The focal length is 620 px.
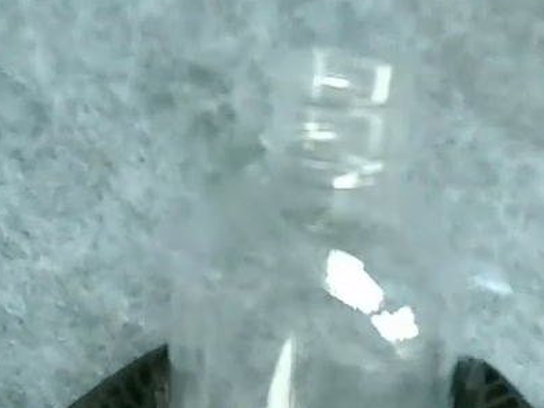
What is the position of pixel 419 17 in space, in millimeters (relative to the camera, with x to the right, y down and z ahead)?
(22, -28, 97)

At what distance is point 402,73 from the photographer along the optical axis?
0.100 metres

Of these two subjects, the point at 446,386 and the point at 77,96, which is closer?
the point at 77,96

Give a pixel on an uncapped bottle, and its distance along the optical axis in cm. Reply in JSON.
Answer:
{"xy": [300, 303], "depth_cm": 11.2}

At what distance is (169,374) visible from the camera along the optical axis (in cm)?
11.3

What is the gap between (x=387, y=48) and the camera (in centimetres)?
9.8

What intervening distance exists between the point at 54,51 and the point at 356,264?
61 millimetres

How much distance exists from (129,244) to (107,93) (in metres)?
0.026

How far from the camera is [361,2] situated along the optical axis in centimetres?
9.6

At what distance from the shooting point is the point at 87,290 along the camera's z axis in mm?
110

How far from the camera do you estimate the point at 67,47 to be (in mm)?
96

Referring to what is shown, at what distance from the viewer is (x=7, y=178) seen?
0.103 metres

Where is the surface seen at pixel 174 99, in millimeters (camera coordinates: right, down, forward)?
(-16, -17, 99)

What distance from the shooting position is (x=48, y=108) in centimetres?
9.9

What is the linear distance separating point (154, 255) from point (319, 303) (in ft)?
0.103
